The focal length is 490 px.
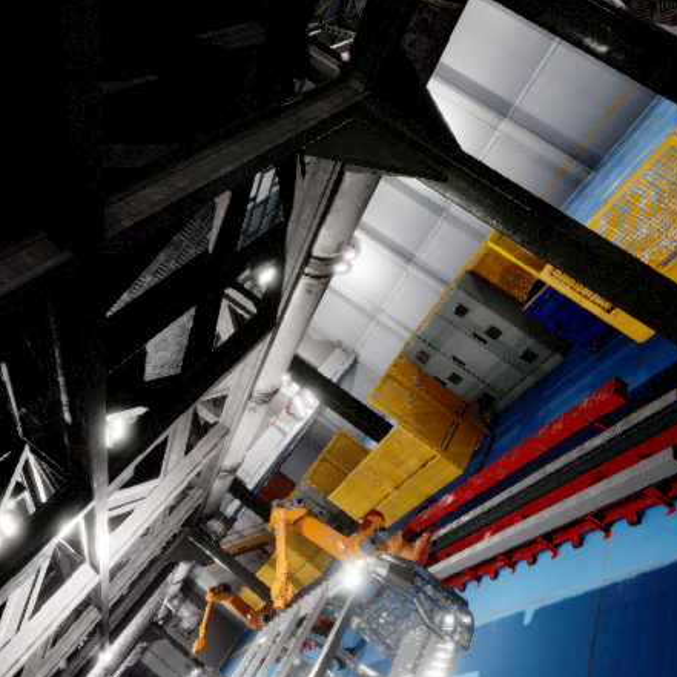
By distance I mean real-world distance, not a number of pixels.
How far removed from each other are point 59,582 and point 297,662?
3.11 meters

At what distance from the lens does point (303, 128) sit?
2296 mm

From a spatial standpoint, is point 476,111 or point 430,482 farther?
point 476,111

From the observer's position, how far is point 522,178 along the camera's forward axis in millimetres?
22024

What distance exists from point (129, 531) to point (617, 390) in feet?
15.8

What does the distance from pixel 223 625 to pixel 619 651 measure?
79.9 ft

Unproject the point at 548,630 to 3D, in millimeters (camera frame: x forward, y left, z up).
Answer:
(4259, -1774, -2500)

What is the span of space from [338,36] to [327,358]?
1897cm

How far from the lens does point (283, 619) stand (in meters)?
4.31

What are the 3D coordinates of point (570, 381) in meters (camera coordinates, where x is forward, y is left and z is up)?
(7.78, -3.46, -0.67)

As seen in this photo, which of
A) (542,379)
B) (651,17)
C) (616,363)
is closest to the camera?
(651,17)

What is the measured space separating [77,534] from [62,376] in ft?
8.46

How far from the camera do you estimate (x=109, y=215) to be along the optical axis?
1.58 meters

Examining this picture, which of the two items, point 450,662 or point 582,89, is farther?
point 582,89

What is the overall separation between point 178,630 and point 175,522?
28.5 ft

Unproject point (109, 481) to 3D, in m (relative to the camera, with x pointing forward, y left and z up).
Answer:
(2.90, 1.43, -0.89)

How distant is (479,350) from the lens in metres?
9.33

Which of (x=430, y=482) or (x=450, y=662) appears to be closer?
(x=450, y=662)

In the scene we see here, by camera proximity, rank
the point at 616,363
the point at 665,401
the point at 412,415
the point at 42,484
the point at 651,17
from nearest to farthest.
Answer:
the point at 651,17, the point at 42,484, the point at 665,401, the point at 616,363, the point at 412,415

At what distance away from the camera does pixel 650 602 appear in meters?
3.56

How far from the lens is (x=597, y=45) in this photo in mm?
5938

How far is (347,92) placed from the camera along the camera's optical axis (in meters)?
2.79

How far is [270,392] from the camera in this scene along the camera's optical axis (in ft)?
17.5
